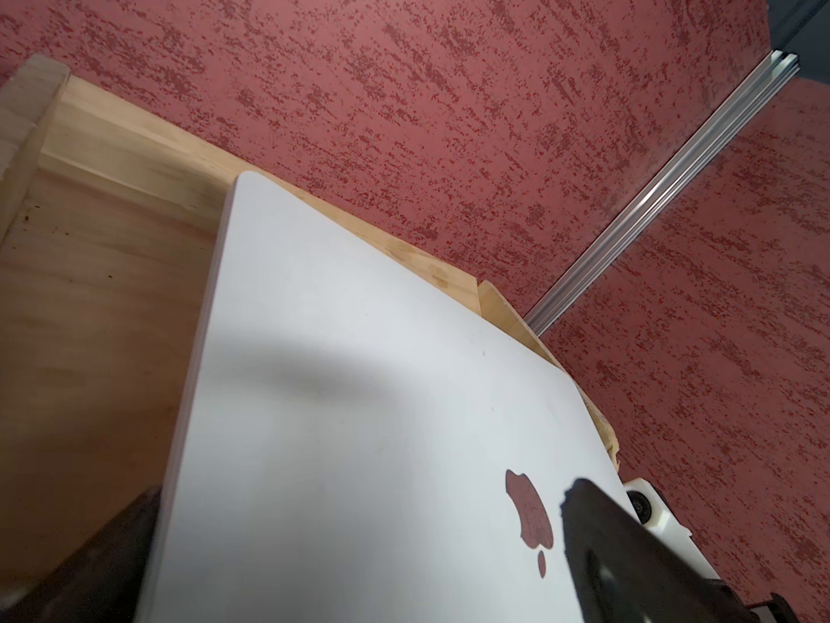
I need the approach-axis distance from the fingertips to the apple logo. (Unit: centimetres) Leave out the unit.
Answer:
4.0
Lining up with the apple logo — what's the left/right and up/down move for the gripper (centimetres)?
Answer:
right 7.0, down 7.8
